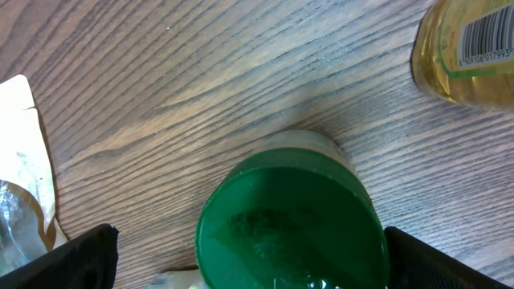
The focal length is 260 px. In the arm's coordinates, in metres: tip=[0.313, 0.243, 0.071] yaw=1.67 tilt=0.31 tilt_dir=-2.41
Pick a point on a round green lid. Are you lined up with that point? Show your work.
Round green lid: pixel (293, 217)
Spot straight below the gripper: (254, 238)
Error right in the picture ≈ 0.014 m
Error up in the picture ≈ 0.014 m
Picture right, in the arm's axes = (cos(yaw), sin(yaw)) = (cos(1.67), sin(1.67)) = (-0.099, 0.995)
Picture up, in the arm's axes = (-sin(yaw), cos(yaw)) = (-0.995, -0.099)
Move = error right × picture right + error up × picture up = 0.014 × (-0.099, 0.995) + 0.014 × (-0.995, -0.099) = (-0.015, 0.013) m
New position = tip + move = (0.313, 0.243) + (-0.015, 0.013) = (0.298, 0.256) m
Distance to move = √((-0.015)² + 0.013²) = 0.01985 m
Lined up (within 0.02 m)? 0.01985 < 0.02, so yes
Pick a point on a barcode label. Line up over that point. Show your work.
Barcode label: pixel (471, 48)
Spot straight below the gripper: (254, 238)
Error right in the picture ≈ 0.074 m
Error up in the picture ≈ 0.069 m
Picture right, in the arm's axes = (cos(yaw), sin(yaw)) = (cos(1.67), sin(1.67)) = (-0.099, 0.995)
Picture up, in the arm's axes = (-sin(yaw), cos(yaw)) = (-0.995, -0.099)
Move = error right × picture right + error up × picture up = 0.074 × (-0.099, 0.995) + 0.069 × (-0.995, -0.099) = (-0.076, 0.067) m
New position = tip + move = (0.313, 0.243) + (-0.076, 0.067) = (0.237, 0.310) m
Distance to move = √((-0.076)² + 0.067²) = 0.101 m
Lined up before the move (within 0.02 m)? 0.101 ≥ 0.02, so no
